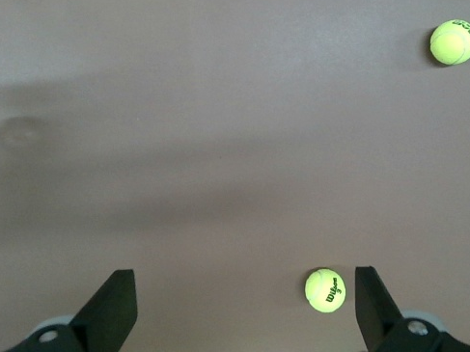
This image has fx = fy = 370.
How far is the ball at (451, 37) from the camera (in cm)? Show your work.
Physical size ≈ 6.5 cm
Edge pixels: (444, 22), (463, 61)
Apparent size = √((463 − 444)² + (61 − 22)²) = 43 px
Distance from the camera = focal length × physical size ÷ apparent size = 370 × 6.5 ÷ 43 = 55.9 cm
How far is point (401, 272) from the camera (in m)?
0.661
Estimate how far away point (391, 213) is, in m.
0.645
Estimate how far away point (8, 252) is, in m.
0.676
